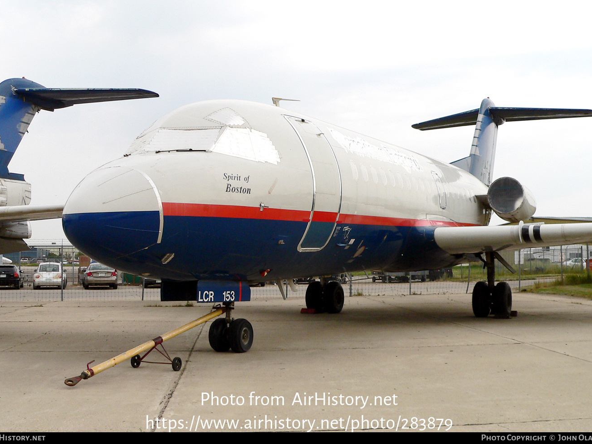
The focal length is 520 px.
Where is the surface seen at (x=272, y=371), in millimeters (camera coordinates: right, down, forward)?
(-279, 1758, 6170)

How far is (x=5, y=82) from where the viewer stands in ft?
37.5

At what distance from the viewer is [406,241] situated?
10065 mm

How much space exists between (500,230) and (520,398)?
584cm

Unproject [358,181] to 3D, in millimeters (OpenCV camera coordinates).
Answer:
(1028, -666, 8533)

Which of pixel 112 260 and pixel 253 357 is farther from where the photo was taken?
pixel 253 357

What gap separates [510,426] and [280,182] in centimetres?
396

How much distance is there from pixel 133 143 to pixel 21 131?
19.6 ft

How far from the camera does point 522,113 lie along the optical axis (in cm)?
1688

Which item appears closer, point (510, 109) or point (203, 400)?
point (203, 400)

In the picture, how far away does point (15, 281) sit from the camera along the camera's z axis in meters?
25.6

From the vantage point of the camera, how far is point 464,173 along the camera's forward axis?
14.7 metres

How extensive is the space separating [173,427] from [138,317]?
867 cm

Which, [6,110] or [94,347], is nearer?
[94,347]

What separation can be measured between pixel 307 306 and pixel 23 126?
26.1 feet

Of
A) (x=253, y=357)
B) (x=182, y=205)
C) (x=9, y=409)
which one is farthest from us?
(x=253, y=357)

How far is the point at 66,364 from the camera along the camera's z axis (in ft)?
21.7

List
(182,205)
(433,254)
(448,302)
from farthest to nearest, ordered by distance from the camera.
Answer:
(448,302) > (433,254) > (182,205)

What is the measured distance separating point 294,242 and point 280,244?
0.99 ft

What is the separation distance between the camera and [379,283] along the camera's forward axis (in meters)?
31.8

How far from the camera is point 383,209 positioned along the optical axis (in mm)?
9100

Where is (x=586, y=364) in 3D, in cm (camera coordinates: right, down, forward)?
(357, 175, 641)

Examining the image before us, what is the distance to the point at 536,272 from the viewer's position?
111 ft
